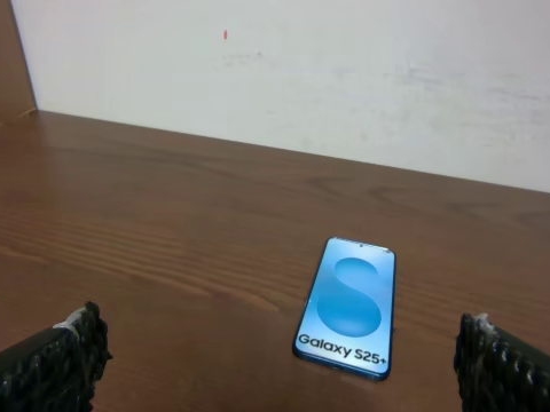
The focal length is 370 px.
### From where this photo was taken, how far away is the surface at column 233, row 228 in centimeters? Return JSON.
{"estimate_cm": 42}

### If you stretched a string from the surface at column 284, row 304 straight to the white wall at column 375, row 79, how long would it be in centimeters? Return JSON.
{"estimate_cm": 37}

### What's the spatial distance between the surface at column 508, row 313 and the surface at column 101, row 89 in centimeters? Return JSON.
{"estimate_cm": 67}

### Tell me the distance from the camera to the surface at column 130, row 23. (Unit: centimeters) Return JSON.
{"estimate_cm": 58}

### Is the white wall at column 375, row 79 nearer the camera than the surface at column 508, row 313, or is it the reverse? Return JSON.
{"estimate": "surface at column 508, row 313"}

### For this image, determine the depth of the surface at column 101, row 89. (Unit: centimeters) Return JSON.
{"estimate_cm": 64}

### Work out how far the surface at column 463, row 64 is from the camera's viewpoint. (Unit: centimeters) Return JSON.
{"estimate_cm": 51}

